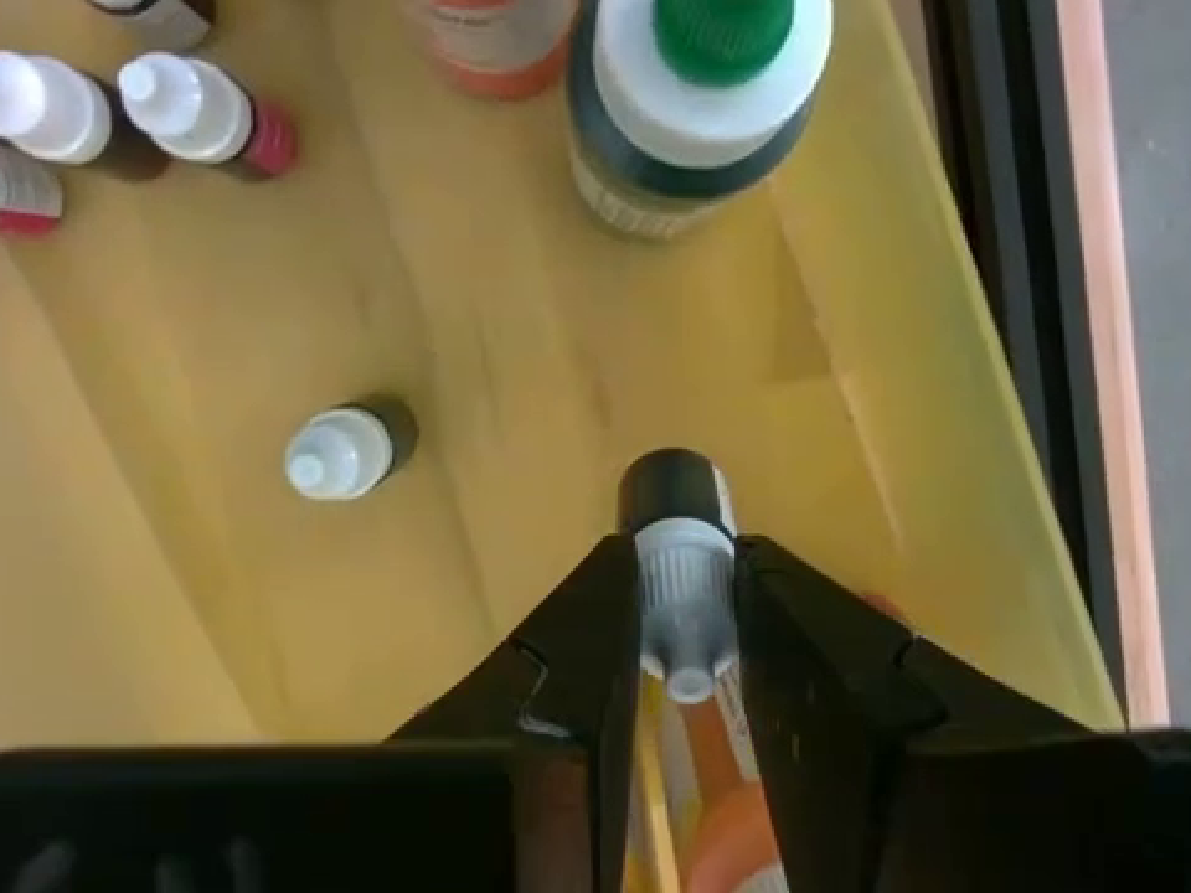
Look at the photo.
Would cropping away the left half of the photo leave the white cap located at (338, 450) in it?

no

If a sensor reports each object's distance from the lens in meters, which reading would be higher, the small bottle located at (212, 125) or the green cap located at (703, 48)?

the small bottle

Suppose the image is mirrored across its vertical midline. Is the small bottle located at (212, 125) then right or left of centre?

right

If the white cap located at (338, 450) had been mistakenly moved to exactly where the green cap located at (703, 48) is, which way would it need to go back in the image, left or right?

left

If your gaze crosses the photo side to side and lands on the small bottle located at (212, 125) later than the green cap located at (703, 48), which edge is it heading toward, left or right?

left

